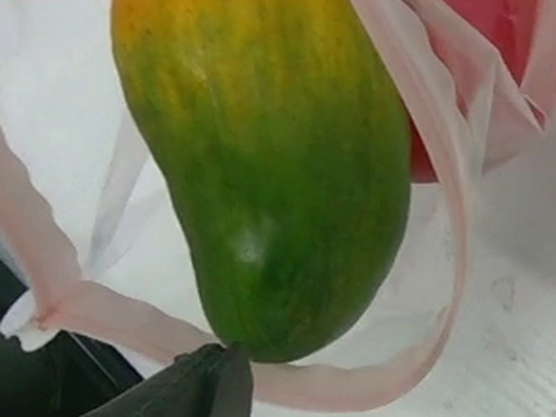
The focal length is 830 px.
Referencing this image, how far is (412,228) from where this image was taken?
34.1 centimetres

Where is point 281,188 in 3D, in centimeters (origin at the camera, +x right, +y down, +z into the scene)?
(0.2, -0.4, 17.5)

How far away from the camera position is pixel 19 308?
18.78 inches

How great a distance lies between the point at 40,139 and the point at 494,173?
0.978 feet

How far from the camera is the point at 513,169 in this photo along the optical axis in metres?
0.316

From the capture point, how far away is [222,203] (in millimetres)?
180

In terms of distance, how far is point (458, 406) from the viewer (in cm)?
31.7

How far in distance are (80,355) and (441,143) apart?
14.31 inches

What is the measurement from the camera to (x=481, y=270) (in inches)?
12.56

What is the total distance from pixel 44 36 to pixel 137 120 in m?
0.359

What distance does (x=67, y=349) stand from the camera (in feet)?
1.542

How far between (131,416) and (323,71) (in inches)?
3.59

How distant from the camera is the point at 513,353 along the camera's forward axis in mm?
305

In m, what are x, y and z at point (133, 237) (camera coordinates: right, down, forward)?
(-0.073, 0.016, 0.456)

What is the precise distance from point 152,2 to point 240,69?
25mm

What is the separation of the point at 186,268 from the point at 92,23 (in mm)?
165

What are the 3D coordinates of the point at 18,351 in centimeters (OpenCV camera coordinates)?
(-13.2, 7.5, 45.6)

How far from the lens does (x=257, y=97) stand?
0.174 meters
